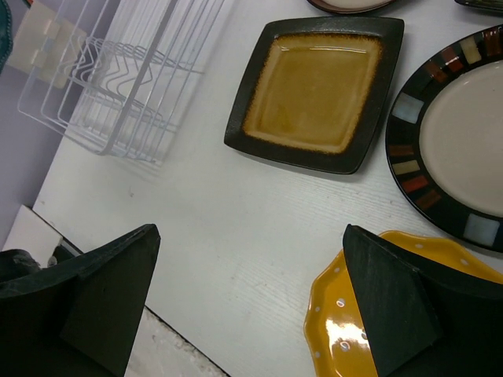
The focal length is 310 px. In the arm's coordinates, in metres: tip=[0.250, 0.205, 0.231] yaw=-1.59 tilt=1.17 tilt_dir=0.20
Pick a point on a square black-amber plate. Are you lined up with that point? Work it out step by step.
Square black-amber plate: pixel (314, 90)
Spot straight below the gripper: (348, 252)
Offset right in the image ≈ -0.024 m
Offset up in the image ≈ 0.206 m
Image right, in the arm's axes = (cos(yaw), sin(yaw)) = (cos(-1.59), sin(-1.59)) = (-0.019, -1.000)
Image up, in the arm's axes = (-sin(yaw), cos(yaw)) = (1.000, -0.019)
Move = offset right × image right + offset up × image up = -0.024 × (-0.019, -1.000) + 0.206 × (1.000, -0.019) = (0.206, 0.020) m
New position = tip + move = (0.250, 0.205) + (0.206, 0.020) = (0.456, 0.225) m
Distance to move = √(0.206² + 0.020²) = 0.207 m
Lined up (within 0.02 m)? 0.207 ≥ 0.02, so no
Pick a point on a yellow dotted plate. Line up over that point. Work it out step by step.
Yellow dotted plate: pixel (338, 314)
Spot straight below the gripper: (348, 252)
Offset right in the image ≈ -0.016 m
Offset up in the image ≈ -0.065 m
Image right, in the arm's axes = (cos(yaw), sin(yaw)) = (cos(-1.59), sin(-1.59)) = (-0.019, -1.000)
Image up, in the arm's axes = (-sin(yaw), cos(yaw)) = (1.000, -0.019)
Move = offset right × image right + offset up × image up = -0.016 × (-0.019, -1.000) + (-0.065) × (1.000, -0.019) = (-0.065, 0.017) m
New position = tip + move = (0.250, 0.205) + (-0.065, 0.017) = (0.185, 0.222) m
Distance to move = √((-0.065)² + 0.017²) = 0.067 m
Already lined up (within 0.02 m)? 0.067 ≥ 0.02, so no
